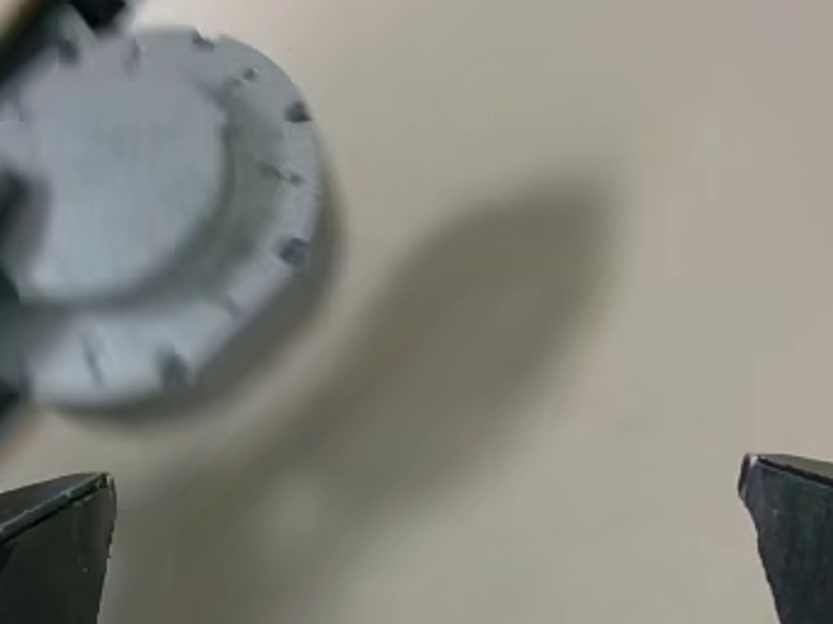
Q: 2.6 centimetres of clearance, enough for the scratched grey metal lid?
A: no
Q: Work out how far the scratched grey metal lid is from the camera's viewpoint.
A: 16.7 centimetres
